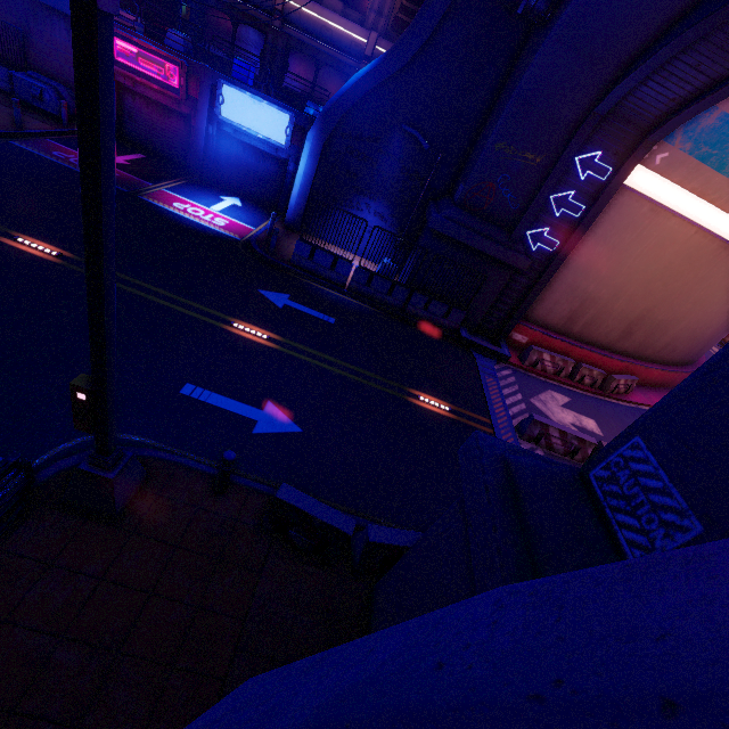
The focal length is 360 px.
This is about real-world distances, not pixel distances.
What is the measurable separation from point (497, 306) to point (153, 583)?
15.6m

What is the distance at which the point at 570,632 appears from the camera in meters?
0.73

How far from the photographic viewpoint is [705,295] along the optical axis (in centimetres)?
1766

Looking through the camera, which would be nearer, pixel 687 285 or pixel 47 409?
pixel 47 409

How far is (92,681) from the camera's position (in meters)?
4.39

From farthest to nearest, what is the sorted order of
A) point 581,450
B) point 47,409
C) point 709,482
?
1. point 581,450
2. point 47,409
3. point 709,482

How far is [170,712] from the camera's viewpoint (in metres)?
4.45

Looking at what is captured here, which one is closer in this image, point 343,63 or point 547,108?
point 547,108

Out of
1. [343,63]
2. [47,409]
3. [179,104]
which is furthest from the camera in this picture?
[343,63]

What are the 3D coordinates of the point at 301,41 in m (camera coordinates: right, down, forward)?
(-3.57, -18.23, 20.58)

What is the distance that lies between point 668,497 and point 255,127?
20.9m

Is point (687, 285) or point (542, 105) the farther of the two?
point (687, 285)

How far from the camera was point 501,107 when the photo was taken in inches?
517

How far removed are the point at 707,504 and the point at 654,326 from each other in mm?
20268

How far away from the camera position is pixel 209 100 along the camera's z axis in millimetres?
17344

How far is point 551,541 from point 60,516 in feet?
22.0

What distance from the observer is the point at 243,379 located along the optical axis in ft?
30.9

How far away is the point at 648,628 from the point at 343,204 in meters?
19.0

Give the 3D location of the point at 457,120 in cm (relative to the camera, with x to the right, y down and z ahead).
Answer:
(392, -1031, 1538)

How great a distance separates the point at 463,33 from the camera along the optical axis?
13859 millimetres

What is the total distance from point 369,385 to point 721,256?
17281 mm

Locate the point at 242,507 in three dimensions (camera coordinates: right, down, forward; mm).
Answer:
(-2248, 2624, 6691)

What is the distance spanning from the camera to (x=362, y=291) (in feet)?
50.9
